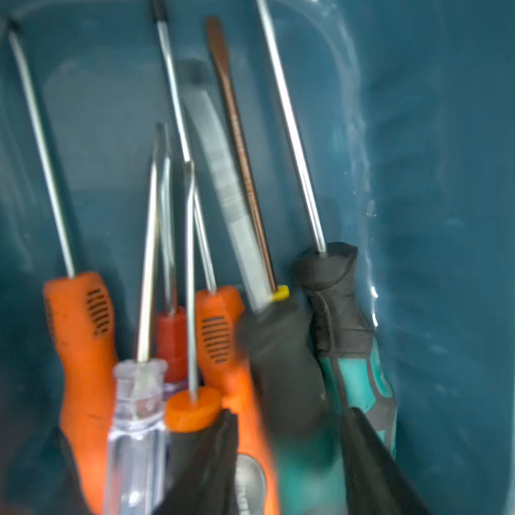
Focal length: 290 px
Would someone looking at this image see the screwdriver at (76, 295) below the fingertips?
No.
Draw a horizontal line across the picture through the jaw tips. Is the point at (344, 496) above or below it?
Below.
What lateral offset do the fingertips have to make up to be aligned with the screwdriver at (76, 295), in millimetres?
68 mm to the left.
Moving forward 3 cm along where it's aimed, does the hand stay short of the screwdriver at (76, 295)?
No.
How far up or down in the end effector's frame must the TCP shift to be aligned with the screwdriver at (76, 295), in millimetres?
36 mm up.
